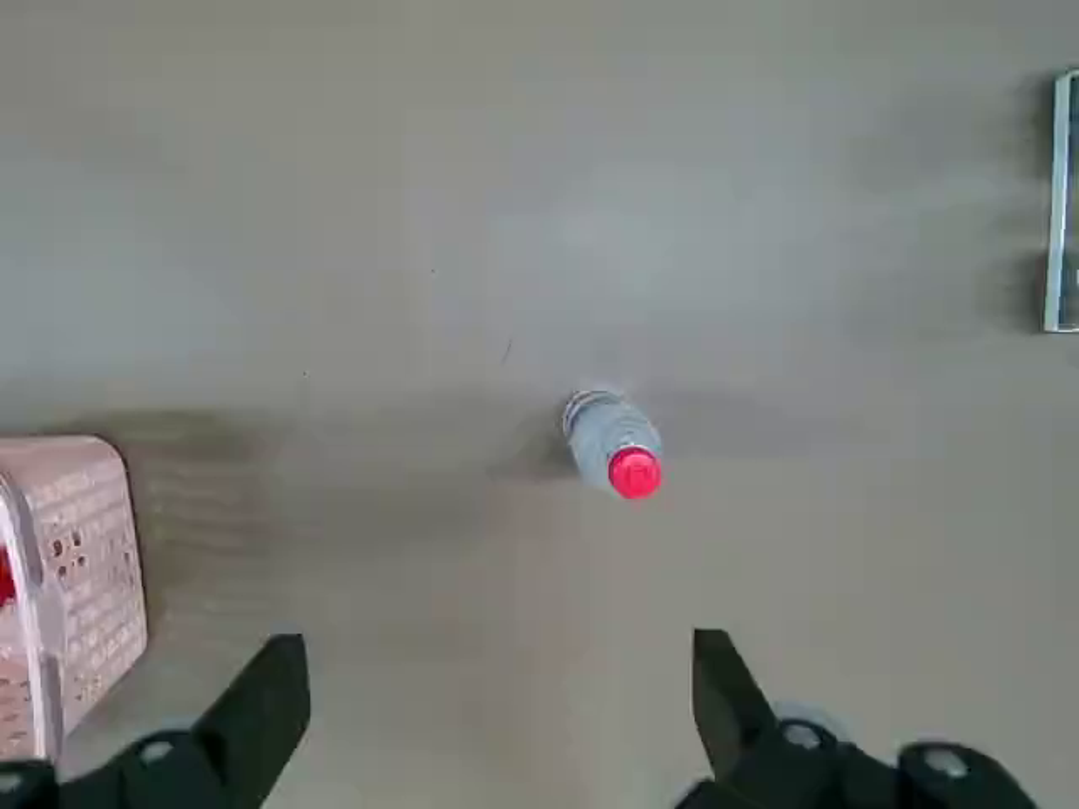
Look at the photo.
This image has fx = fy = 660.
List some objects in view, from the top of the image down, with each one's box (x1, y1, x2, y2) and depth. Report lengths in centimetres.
1. clear bottle with red cap: [561, 389, 661, 499], 43.4 cm
2. pink plastic basket: [0, 437, 147, 760], 51.4 cm
3. red object: [609, 447, 661, 499], 42.4 cm

